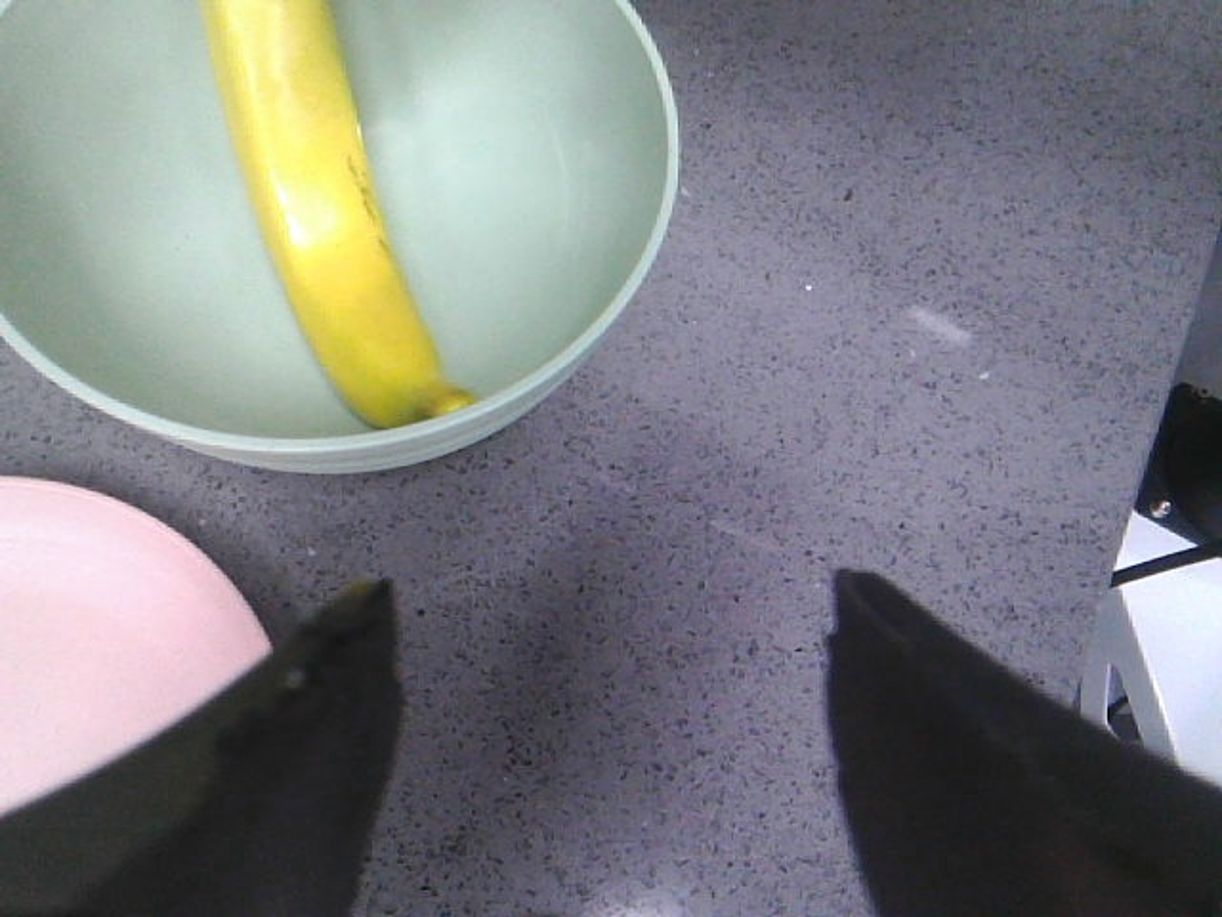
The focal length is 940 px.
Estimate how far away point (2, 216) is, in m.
0.240
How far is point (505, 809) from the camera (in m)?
0.287
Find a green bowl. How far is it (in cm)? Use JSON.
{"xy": [520, 119], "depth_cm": 34.0}
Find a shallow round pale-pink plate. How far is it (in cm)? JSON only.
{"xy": [125, 629], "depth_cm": 28.7}
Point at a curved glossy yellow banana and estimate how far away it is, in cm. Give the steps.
Location: (277, 56)
Endpoints: (263, 229), (372, 188)
Size in pixels = √((372 − 263)² + (229 − 188)²) = 116 px
Real size ≈ 3.5 cm
Distance = focal length × real size / size in pixels = 940 × 3.5 / 116 = 28.4 cm
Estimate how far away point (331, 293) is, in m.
0.289
